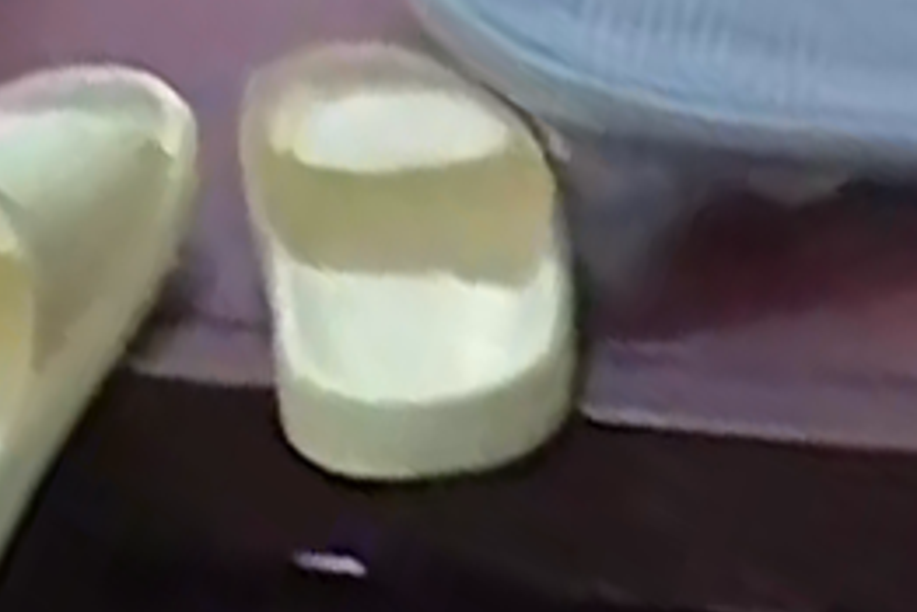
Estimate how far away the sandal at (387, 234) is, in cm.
70.0
